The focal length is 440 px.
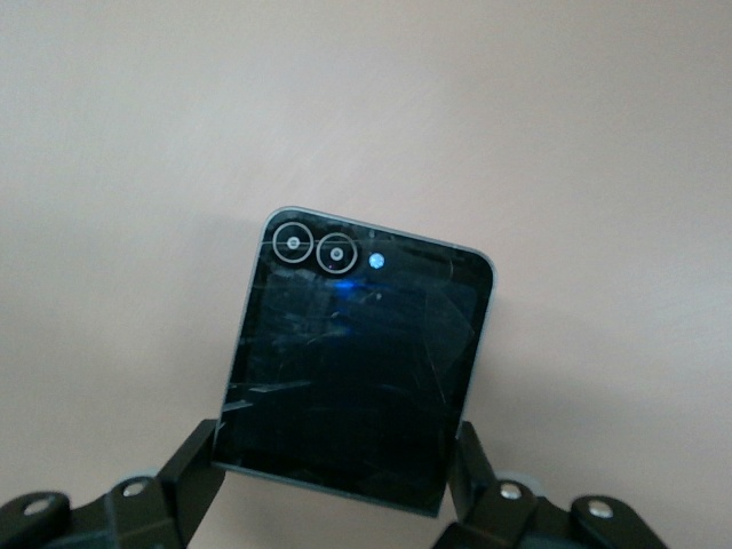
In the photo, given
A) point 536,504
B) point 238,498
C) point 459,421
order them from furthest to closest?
point 238,498 > point 459,421 > point 536,504

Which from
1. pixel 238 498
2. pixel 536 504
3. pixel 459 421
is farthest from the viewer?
pixel 238 498

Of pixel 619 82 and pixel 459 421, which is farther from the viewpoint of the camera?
pixel 619 82

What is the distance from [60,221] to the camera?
0.192 m

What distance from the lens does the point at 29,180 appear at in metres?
0.193

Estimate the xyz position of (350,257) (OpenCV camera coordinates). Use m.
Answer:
(-0.006, -0.006, 0.137)

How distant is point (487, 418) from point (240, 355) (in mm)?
108

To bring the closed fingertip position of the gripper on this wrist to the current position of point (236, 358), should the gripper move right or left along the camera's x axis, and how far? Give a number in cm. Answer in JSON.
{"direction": "left", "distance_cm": 3.1}

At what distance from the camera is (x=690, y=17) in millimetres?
189

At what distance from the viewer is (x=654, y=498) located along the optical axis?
184 mm

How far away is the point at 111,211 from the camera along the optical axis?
0.629 feet

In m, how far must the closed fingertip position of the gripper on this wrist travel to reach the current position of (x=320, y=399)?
0.034

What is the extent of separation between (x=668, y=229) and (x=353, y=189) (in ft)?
0.443

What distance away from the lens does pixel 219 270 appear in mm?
190

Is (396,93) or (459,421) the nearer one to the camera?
(459,421)

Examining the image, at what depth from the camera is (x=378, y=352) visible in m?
0.138

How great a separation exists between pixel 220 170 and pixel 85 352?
98mm

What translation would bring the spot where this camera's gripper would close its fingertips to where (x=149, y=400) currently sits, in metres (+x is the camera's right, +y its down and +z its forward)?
(-0.083, -0.006, 0.025)

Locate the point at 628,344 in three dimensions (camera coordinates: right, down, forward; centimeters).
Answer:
(11.0, 2.9, 18.6)

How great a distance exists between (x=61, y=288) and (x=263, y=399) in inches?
4.69

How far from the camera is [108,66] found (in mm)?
193

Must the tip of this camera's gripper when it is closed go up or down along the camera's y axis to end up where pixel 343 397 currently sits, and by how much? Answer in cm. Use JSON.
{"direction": "up", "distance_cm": 2.2}

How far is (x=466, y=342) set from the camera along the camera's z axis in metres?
0.139

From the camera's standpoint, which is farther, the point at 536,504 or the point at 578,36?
the point at 578,36

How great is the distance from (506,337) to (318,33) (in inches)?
6.09

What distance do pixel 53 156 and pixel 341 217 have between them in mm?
146

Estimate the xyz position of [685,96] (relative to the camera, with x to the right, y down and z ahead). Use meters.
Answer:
(0.136, -0.077, 0.188)
